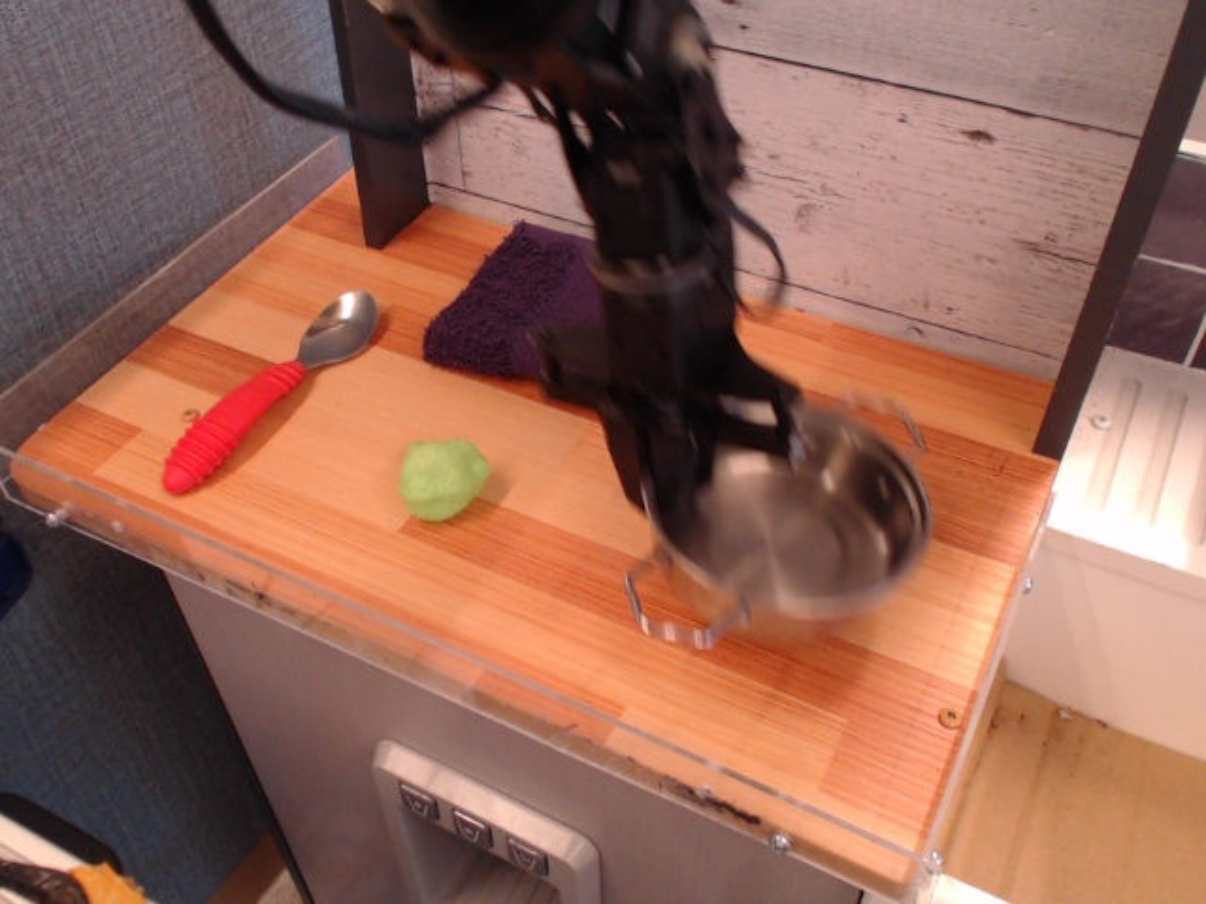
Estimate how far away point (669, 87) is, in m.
0.303
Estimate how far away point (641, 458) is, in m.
0.423
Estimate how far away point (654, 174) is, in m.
0.335
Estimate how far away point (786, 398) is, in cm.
37.4
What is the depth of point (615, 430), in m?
0.411
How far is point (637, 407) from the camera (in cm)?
40.8
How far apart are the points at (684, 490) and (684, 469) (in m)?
0.011
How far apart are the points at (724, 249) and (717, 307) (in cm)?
2.0
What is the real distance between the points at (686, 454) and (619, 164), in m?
0.108
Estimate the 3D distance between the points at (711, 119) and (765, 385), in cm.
9.0
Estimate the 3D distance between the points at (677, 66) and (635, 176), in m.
0.040
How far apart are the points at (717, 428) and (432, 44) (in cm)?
17.5
